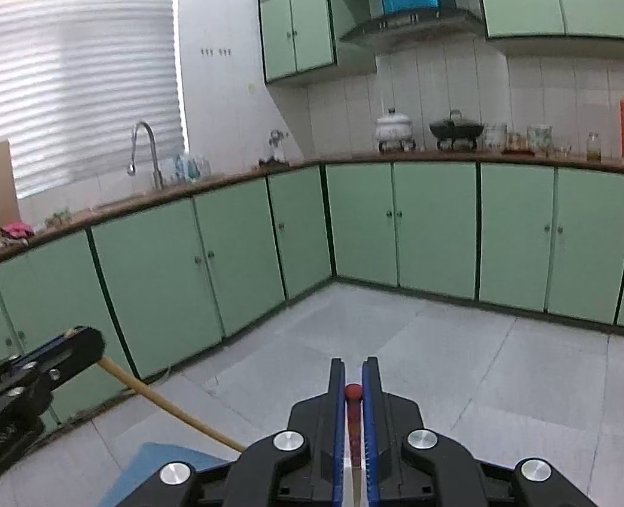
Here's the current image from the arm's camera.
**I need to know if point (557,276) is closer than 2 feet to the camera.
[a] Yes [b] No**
b

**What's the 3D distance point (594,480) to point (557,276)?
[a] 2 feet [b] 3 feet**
b

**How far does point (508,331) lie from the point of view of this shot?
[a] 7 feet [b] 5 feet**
b

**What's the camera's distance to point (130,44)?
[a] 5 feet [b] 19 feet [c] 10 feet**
a

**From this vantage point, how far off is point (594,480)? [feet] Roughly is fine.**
2 feet

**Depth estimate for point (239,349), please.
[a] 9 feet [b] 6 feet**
b

